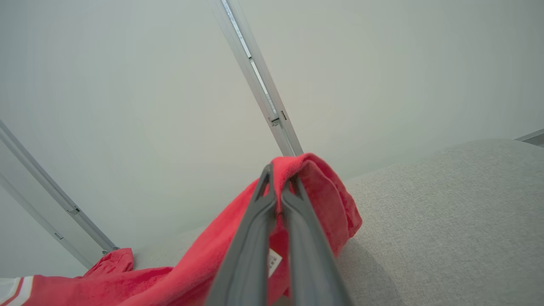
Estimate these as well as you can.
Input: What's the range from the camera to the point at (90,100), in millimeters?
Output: Approx. 612 millimeters.
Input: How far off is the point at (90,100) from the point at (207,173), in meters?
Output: Approx. 0.410 meters.
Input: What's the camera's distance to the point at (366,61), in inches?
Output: Approx. 20.1 inches.
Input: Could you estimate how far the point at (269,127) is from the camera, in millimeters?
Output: Approx. 604 millimeters.
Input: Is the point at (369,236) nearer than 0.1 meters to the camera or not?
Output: No.
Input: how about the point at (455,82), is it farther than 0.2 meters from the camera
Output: Yes.
